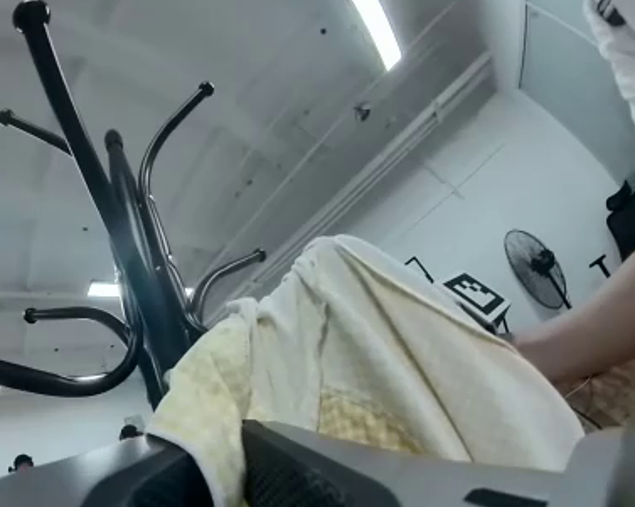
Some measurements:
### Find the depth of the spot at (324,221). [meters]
3.066 meters.

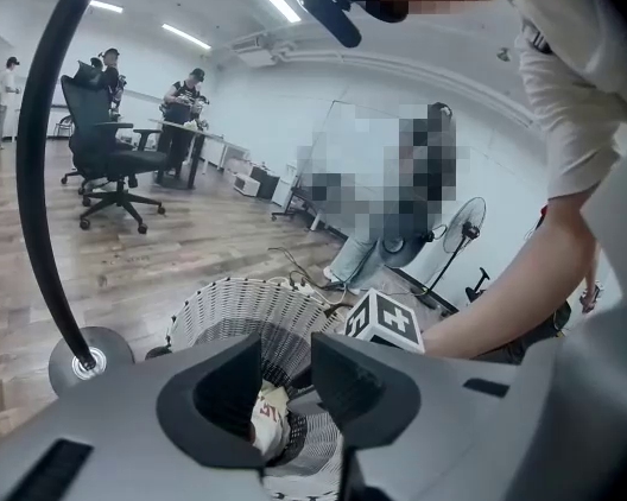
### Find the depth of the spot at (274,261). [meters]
1.347 meters.

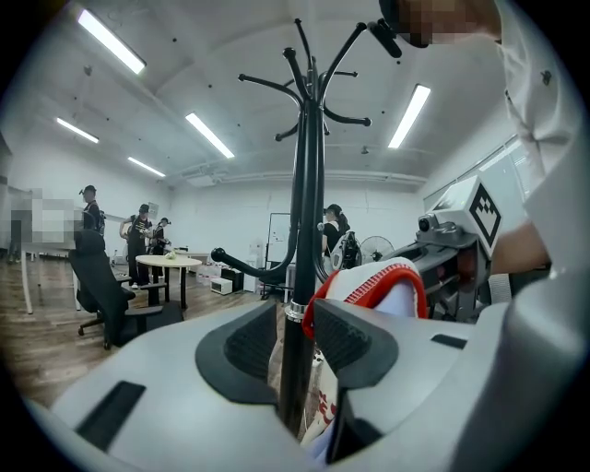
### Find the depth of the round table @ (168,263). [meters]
1.434 meters.

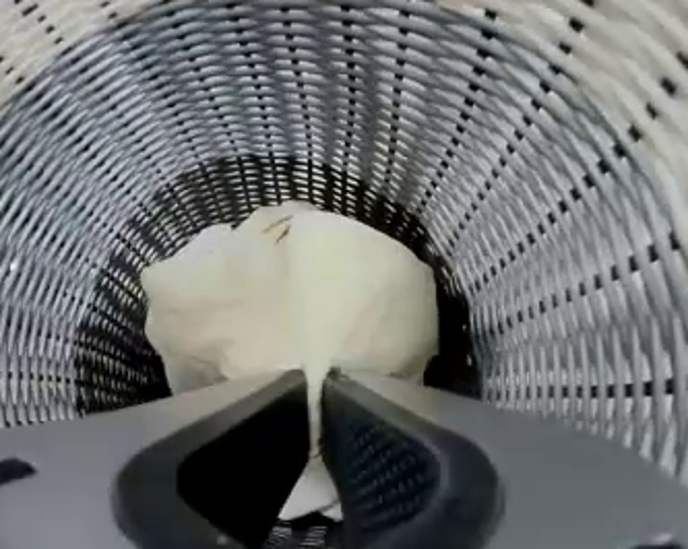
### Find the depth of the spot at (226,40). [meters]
0.161 meters.

